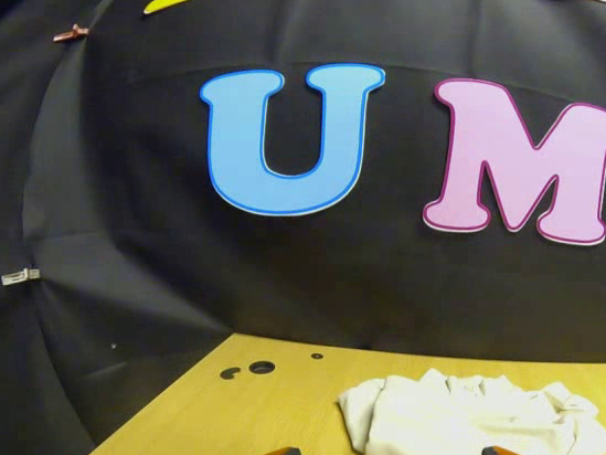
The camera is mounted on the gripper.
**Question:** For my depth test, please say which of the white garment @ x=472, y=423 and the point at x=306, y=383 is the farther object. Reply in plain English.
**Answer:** Between the white garment @ x=472, y=423 and the point at x=306, y=383, the more distant from the lens is the point at x=306, y=383.

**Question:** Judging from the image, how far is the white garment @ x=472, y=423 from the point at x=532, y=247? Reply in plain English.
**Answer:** Between the white garment @ x=472, y=423 and the point at x=532, y=247, the distance is 36.9 centimeters.

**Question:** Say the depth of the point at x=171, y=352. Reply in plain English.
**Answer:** The camera sees the point at x=171, y=352 at a depth of 83.6 centimeters.

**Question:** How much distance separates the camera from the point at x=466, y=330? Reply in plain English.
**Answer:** The distance from the camera to the point at x=466, y=330 is 62.4 centimeters.

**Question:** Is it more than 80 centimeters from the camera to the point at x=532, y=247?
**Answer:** no

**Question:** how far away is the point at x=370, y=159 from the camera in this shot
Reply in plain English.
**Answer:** In this image, the depth of the point at x=370, y=159 is roughly 59.8 centimeters.

